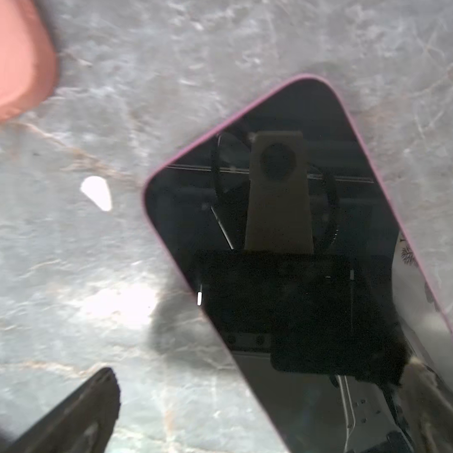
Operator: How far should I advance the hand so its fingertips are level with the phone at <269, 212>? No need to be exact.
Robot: 3 centimeters
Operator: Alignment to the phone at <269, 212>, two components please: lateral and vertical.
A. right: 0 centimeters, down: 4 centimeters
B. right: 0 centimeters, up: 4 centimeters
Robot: B.
